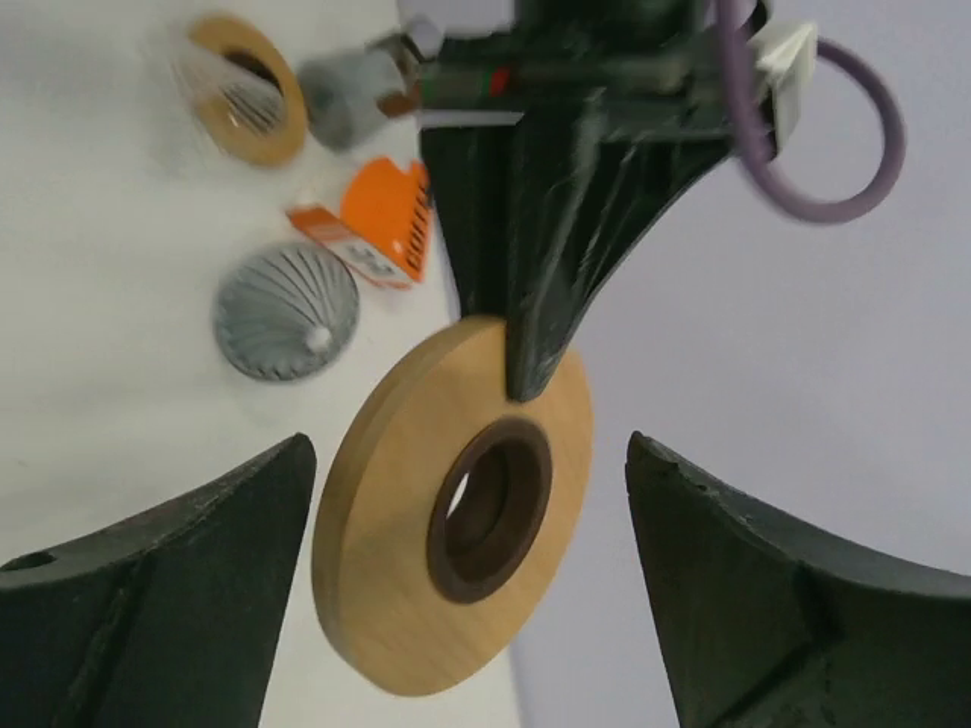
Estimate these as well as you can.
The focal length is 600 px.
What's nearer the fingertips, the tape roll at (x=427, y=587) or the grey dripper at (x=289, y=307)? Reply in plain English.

The tape roll — that one's closer.

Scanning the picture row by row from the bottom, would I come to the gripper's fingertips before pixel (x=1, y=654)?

No.

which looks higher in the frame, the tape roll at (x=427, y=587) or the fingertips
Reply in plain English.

The fingertips are higher in the frame.

